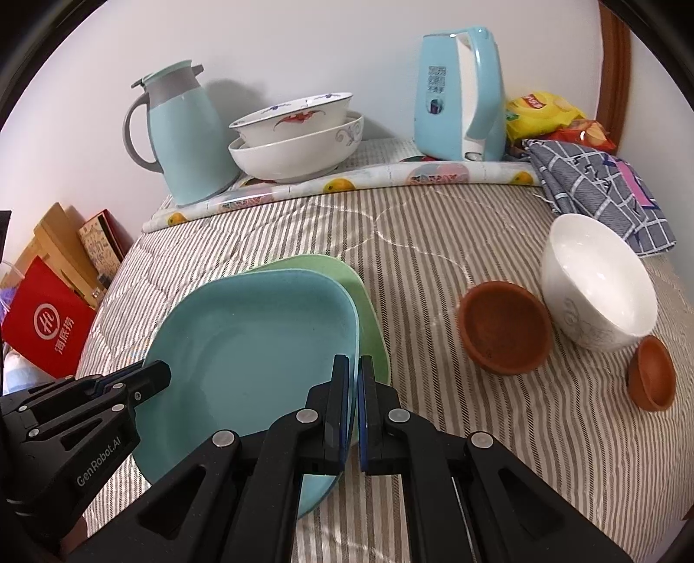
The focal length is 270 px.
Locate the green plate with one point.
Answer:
(365, 299)

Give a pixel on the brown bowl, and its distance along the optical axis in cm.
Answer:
(503,334), 17.0 cm

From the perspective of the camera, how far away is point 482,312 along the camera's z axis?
0.17 meters

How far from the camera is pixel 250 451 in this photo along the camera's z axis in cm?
6.4

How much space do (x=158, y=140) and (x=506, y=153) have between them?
1.790ft

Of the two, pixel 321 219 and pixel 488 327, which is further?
pixel 321 219

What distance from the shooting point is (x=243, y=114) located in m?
0.37

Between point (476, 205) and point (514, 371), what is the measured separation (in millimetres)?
211

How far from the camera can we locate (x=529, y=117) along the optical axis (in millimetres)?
290

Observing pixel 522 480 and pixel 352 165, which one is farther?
pixel 352 165

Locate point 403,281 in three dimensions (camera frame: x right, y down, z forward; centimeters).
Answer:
(4.3, -1.1, 22.0)

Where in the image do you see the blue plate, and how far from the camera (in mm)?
[256,347], 159 mm

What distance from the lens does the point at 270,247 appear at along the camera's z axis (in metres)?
0.27

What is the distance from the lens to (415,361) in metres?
0.18

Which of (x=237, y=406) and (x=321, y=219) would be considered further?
(x=321, y=219)

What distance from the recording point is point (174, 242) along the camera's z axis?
0.31 meters

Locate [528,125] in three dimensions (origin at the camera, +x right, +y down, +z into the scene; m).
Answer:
(0.284, -0.273, 0.294)

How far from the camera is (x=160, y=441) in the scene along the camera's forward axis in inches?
4.39

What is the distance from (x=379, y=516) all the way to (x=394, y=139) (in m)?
0.51

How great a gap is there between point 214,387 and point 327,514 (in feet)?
0.35
